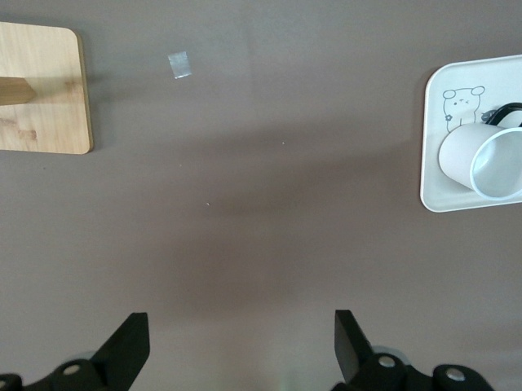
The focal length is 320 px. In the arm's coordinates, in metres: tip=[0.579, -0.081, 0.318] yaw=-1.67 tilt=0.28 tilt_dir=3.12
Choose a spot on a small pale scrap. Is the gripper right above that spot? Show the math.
Small pale scrap: at (178, 60)
Where the gripper would land: (250, 162)
Error right in the picture ≈ -0.089 m
Error up in the picture ≈ 0.142 m
Picture right, in the arm's axes = (cos(yaw), sin(yaw)) = (cos(-1.67), sin(-1.67)) = (-0.099, -0.995)
Picture up, in the arm's axes = (-sin(yaw), cos(yaw)) = (0.995, -0.099)
Move = error right * picture right + error up * picture up = -0.089 * (-0.099, -0.995) + 0.142 * (0.995, -0.099) = (0.150, 0.074) m
Goal = tip + move = (0.579, -0.081) + (0.150, 0.074) = (0.729, -0.007) m
Length of the move = sqrt(0.150^2 + 0.074^2) = 0.167 m
Lined up (within 0.02 m)? 0.167 >= 0.02, so no
